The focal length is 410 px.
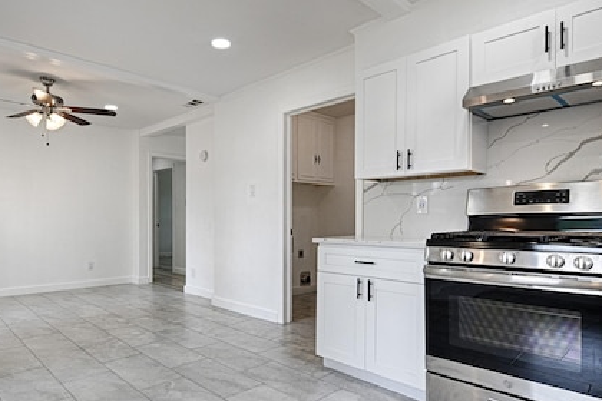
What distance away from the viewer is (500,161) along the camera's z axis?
2629 millimetres

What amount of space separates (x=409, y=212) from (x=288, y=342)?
154cm

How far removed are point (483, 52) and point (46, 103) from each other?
4.10 m

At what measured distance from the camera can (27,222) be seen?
5643mm

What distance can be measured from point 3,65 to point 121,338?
2857 mm

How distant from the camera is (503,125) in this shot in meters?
2.64

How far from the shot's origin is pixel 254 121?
4.62 metres

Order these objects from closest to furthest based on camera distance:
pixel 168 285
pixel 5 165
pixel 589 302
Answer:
pixel 589 302, pixel 5 165, pixel 168 285

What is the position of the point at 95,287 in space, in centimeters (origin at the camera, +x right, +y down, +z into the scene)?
(-331, 140, 625)

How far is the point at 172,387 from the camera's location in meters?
2.50

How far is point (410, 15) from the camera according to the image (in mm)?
2983

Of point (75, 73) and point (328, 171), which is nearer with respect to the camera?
point (75, 73)

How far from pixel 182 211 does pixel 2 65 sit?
4.67 m

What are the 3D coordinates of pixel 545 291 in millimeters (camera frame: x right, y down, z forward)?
(1085, 414, 1855)

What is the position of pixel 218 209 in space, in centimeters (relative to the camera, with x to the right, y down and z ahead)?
(-104, 13, 505)

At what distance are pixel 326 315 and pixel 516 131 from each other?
66.4 inches

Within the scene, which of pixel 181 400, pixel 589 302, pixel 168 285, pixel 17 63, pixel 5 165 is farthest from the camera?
pixel 168 285

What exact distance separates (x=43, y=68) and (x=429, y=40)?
3567 mm

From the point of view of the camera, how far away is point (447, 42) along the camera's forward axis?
105 inches

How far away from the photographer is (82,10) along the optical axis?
2.99 meters

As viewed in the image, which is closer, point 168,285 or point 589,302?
point 589,302

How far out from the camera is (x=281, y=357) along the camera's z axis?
311cm

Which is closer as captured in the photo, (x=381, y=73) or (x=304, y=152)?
(x=381, y=73)
